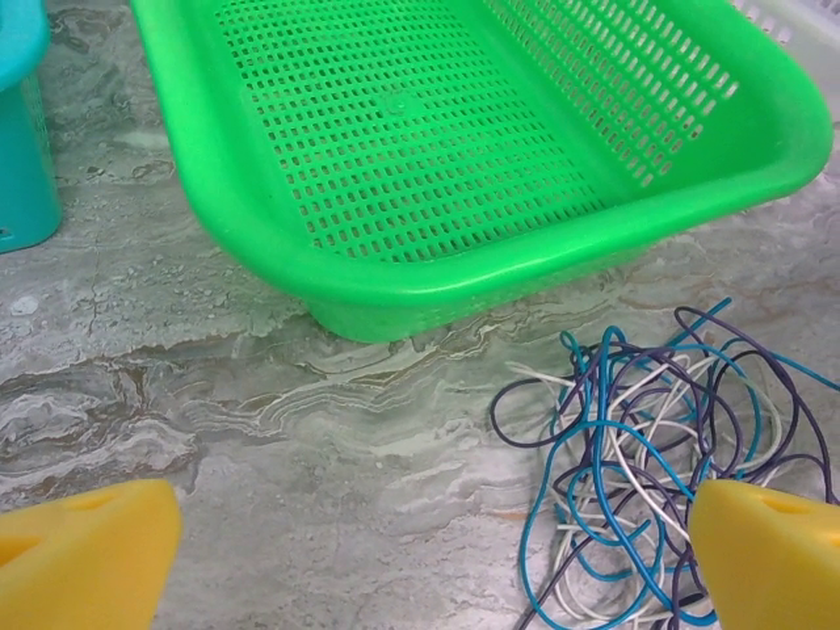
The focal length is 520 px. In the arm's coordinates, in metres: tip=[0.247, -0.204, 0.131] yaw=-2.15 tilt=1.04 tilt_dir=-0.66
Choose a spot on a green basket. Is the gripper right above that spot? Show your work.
Green basket: at (394, 282)
Going straight down, the gripper lands at: (388, 584)
Offset right in the image: about -0.008 m
Offset up in the image: about 0.064 m
Image right, in the arm's axes = (cos(yaw), sin(yaw)) = (cos(-2.15), sin(-2.15)) = (-0.547, -0.837)
Image up, in the arm's axes = (-sin(yaw), cos(yaw)) = (0.837, -0.547)
Move = offset right * image right + offset up * image up = -0.008 * (-0.547, -0.837) + 0.064 * (0.837, -0.547) = (0.058, -0.028) m
New position = tip + move = (0.247, -0.204) + (0.058, -0.028) = (0.305, -0.232) m
Distance to move = sqrt(0.058^2 + (-0.028)^2) = 0.064 m
Lined up (within 0.02 m)? 0.064 >= 0.02, so no
